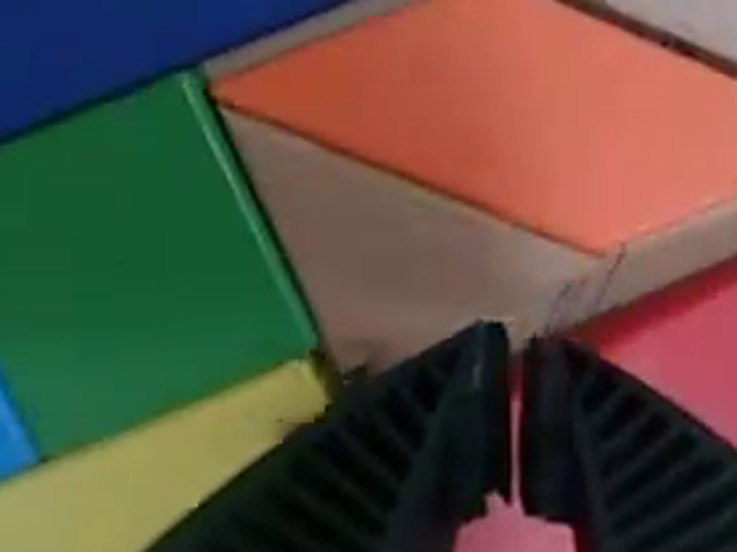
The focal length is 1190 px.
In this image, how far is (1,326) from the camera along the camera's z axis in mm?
146

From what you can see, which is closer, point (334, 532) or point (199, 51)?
point (334, 532)

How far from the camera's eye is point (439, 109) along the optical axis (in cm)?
13.6

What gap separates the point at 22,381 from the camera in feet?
0.48

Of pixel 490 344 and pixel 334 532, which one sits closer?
pixel 334 532

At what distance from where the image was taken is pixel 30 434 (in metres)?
0.15

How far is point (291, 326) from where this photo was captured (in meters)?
0.14

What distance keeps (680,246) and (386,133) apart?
0.127 feet

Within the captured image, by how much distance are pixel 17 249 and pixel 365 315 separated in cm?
4.0

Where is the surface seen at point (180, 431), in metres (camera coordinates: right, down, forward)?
(-0.022, 0.019, 0.150)

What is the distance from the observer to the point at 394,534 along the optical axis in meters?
0.10

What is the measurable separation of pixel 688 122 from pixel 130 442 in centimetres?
7.7

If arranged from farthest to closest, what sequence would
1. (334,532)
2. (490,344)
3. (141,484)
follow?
(141,484), (490,344), (334,532)

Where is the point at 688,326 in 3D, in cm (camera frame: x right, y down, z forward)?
(3.8, 0.6, 13.9)

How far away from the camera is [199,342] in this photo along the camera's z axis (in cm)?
14.5

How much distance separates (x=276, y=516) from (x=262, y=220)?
4.8cm

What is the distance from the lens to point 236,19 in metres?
0.14

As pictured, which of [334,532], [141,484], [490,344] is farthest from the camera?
[141,484]

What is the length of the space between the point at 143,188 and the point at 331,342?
0.091 feet

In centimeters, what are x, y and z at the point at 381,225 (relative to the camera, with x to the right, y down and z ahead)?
(0.2, -0.6, 14.0)

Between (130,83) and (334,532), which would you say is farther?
(130,83)

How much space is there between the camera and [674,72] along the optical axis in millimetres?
132
